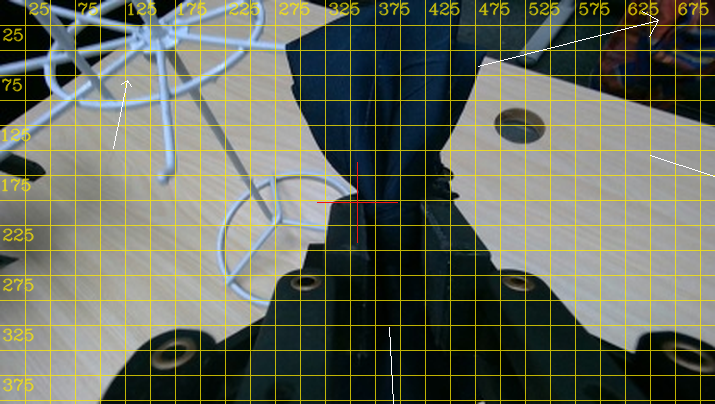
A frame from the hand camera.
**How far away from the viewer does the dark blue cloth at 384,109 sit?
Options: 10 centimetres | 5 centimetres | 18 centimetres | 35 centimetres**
10 centimetres

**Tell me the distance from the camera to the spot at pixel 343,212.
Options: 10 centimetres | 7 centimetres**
10 centimetres

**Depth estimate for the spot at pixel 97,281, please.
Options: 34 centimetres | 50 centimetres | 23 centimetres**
34 centimetres

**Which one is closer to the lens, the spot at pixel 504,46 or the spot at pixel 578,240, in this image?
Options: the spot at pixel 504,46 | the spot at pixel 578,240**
the spot at pixel 578,240

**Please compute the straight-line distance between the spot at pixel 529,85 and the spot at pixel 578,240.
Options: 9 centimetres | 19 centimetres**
19 centimetres

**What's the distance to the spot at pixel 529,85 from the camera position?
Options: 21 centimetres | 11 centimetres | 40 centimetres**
40 centimetres

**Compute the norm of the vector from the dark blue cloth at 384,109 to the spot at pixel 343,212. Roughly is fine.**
3 centimetres

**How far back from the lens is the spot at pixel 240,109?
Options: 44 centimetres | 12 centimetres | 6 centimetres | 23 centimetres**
44 centimetres

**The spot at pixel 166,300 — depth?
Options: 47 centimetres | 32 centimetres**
32 centimetres

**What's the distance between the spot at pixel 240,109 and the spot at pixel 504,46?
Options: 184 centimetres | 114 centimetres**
114 centimetres

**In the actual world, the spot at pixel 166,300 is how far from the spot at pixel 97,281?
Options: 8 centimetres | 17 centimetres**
8 centimetres

